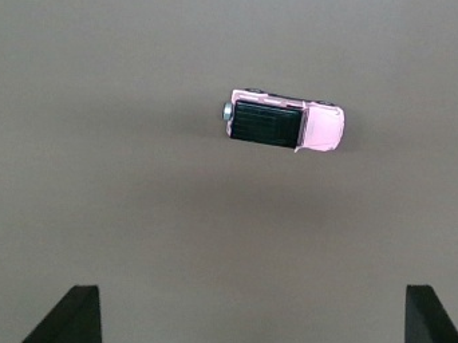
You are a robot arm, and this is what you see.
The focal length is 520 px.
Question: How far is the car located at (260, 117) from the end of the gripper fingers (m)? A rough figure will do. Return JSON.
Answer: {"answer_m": 0.38}

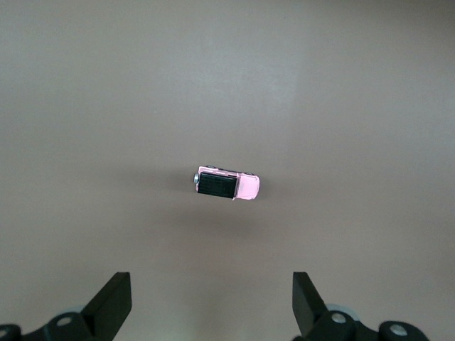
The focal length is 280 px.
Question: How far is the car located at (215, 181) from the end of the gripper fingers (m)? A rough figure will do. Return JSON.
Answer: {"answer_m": 0.37}

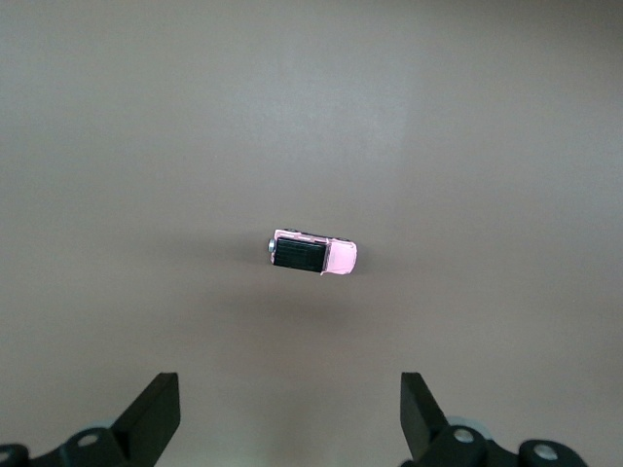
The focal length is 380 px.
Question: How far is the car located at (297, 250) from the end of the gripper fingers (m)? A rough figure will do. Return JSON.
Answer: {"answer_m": 0.37}

